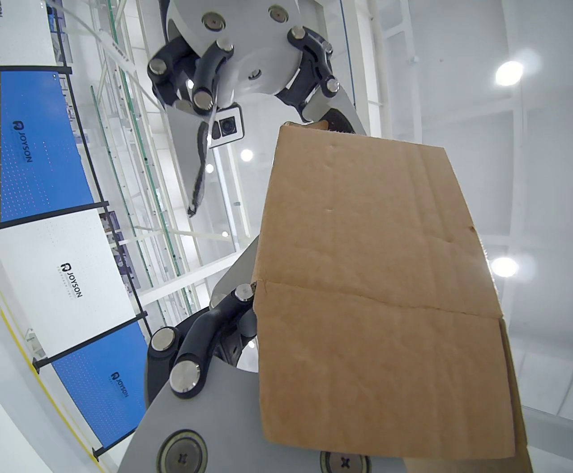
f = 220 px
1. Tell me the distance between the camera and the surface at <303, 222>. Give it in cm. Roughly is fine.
8 centimeters
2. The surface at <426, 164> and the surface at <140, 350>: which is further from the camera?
the surface at <140, 350>
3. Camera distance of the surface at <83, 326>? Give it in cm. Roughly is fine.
235 centimeters
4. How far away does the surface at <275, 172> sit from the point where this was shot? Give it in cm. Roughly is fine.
9 centimeters
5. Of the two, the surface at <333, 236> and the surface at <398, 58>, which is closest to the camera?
the surface at <333, 236>
